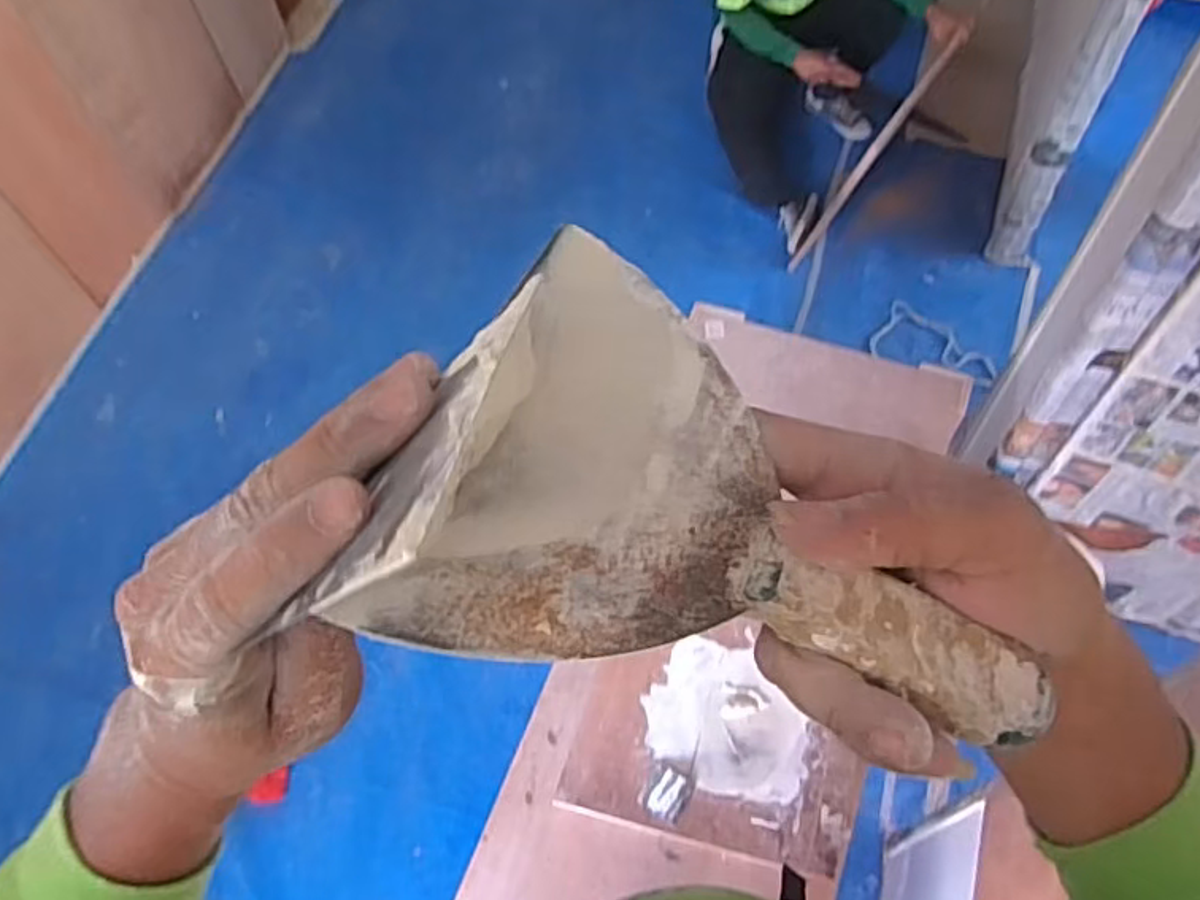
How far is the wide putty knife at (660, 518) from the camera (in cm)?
25.9
